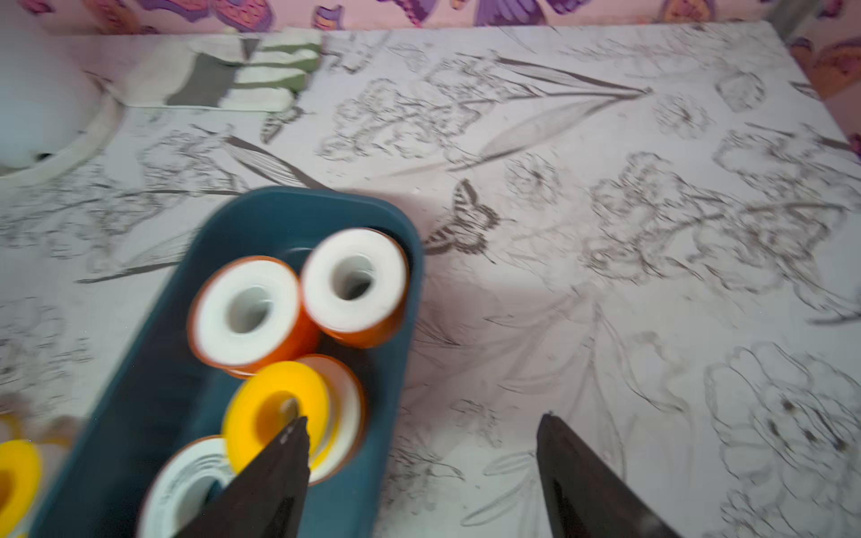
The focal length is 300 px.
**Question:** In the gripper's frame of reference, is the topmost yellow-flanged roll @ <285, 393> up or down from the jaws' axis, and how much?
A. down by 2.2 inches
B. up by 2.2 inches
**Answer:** A

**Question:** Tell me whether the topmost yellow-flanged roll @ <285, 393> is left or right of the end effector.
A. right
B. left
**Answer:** B

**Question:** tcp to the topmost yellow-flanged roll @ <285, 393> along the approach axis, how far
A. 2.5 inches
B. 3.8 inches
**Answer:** A

